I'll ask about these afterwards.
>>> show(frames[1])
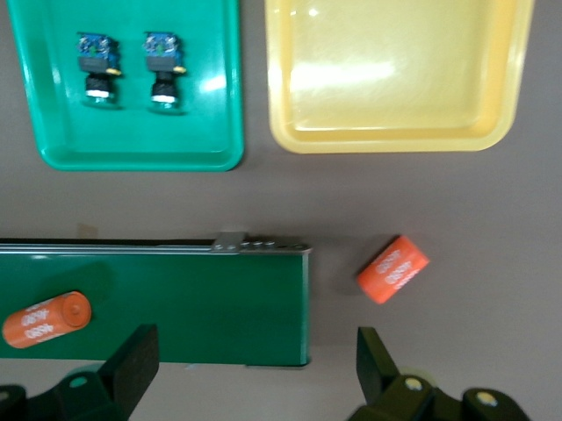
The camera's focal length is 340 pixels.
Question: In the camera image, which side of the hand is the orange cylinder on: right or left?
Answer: left

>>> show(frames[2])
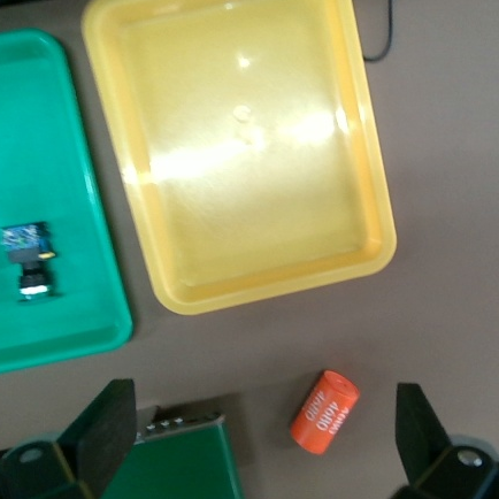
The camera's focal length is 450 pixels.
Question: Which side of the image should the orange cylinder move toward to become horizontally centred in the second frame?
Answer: left

